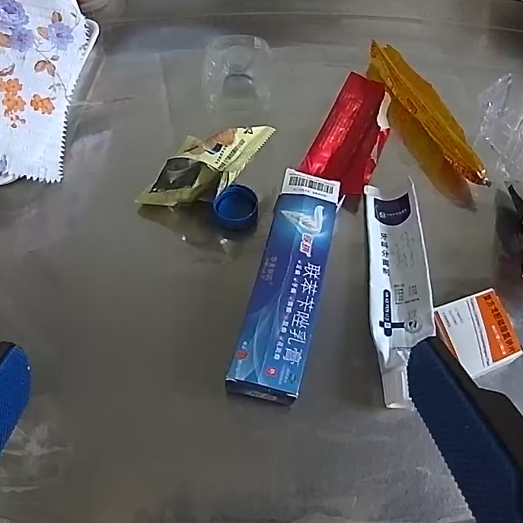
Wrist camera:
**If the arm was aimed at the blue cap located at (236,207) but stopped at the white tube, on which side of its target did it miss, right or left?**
right

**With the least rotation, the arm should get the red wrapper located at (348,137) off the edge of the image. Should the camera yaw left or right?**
left

